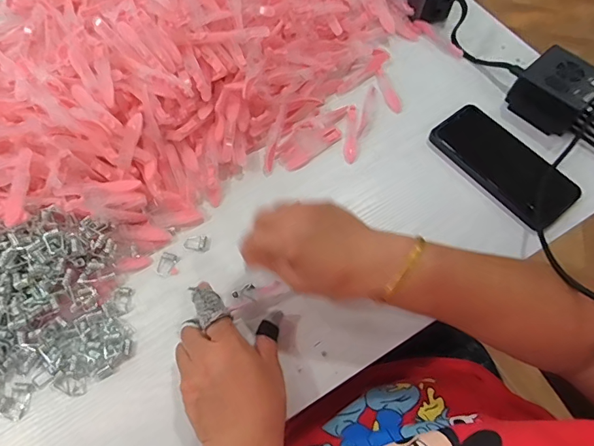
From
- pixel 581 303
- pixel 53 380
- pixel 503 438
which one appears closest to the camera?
pixel 503 438

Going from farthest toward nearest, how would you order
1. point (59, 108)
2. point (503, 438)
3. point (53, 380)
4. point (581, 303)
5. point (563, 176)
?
point (563, 176)
point (59, 108)
point (53, 380)
point (581, 303)
point (503, 438)

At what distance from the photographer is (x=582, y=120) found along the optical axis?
491 mm

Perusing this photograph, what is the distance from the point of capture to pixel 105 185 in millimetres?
411

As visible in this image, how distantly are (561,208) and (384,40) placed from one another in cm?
30.6

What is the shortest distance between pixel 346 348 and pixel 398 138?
0.254m

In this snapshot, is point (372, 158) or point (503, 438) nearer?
point (503, 438)

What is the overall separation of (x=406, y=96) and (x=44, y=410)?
50.3 cm

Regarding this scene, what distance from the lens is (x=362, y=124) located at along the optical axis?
1.650 feet

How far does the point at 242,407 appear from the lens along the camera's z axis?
30.2cm

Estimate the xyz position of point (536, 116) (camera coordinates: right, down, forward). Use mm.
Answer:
(284, -127, 503)

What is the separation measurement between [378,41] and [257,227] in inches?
14.09

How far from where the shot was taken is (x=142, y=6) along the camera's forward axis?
1.543 ft

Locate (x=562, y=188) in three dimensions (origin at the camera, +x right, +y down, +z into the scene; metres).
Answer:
(0.289, -0.037, 0.462)

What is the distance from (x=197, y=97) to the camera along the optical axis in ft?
1.500

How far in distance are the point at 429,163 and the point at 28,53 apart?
514 mm

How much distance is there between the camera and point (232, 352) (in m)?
0.317

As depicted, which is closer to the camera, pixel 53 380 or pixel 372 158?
pixel 53 380

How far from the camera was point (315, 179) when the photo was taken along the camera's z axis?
47.6cm

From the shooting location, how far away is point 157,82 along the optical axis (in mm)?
434

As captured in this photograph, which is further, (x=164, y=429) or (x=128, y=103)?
(x=128, y=103)

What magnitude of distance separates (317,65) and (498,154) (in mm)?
231

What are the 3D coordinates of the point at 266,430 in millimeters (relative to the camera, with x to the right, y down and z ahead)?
(-22, 150, 301)
